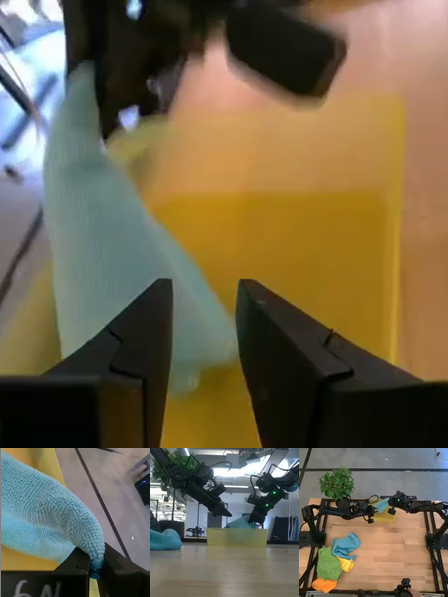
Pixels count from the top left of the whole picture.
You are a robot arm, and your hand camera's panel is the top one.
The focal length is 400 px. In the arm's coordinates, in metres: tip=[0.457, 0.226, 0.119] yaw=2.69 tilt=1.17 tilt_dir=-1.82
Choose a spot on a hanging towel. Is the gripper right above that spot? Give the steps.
Hanging towel: at (106, 236)
Spot straight below the gripper: (304, 432)
Offset right in the image ~ -0.056 m
Offset up in the image ~ 0.065 m
Image right, in the arm's axes = (cos(yaw), sin(yaw)) = (cos(2.69), sin(2.69)) = (-0.900, 0.436)
Image up, in the arm's axes = (-sin(yaw), cos(yaw)) = (-0.436, -0.900)
Move = offset right * image right + offset up * image up = -0.056 * (-0.900, 0.436) + 0.065 * (-0.436, -0.900) = (0.022, -0.083) m
Target = tip + move = (0.457, 0.226) + (0.022, -0.083) = (0.479, 0.143) m
Distance to move = sqrt(0.022**2 + (-0.083)**2) = 0.086 m
Lined up (within 0.02 m)? 0.086 >= 0.02, so no
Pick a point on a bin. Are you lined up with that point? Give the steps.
Bin: at (305, 249)
Spot straight below the gripper: (304, 432)
Offset right in the image ~ 0.024 m
Offset up in the image ~ 0.101 m
Image right, in the arm's axes = (cos(yaw), sin(yaw)) = (cos(2.69), sin(2.69)) = (-0.900, 0.436)
Image up, in the arm's axes = (-sin(yaw), cos(yaw)) = (-0.436, -0.900)
Move = offset right * image right + offset up * image up = 0.024 * (-0.900, 0.436) + 0.101 * (-0.436, -0.900) = (-0.066, -0.080) m
Target = tip + move = (0.457, 0.226) + (-0.066, -0.080) = (0.391, 0.146) m
Distance to move = sqrt((-0.066)**2 + (-0.080)**2) = 0.104 m
Lined up (within 0.02 m)? 0.104 >= 0.02, so no
